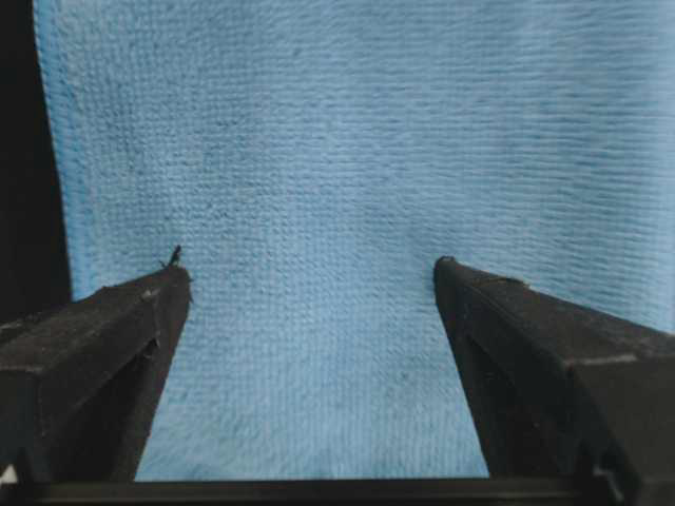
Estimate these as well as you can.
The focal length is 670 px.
The towel at (359, 158) is how far from the camera (m)? A rough figure will do. Format: JSON
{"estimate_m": 0.16}
What distance separates pixel (403, 365) from the camera (m)? A rough figure will do. Format: JSON
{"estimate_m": 0.17}
How far away does pixel (359, 295) sit from the point where this was shot (m)? A rough figure will do. Format: JSON
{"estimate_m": 0.17}
I'd like to know the distance between pixel (343, 61) and the towel at (359, 158). Report lengths in m. A rough figure will do. Format: JSON
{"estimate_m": 0.02}
What's the depth to pixel (311, 285) (m)? A rough figure will do. Format: JSON
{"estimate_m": 0.17}
Work out how far pixel (343, 61) is from the camera's viewpoint. Report lengths in m. A rough figure will do. Format: JSON
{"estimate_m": 0.16}
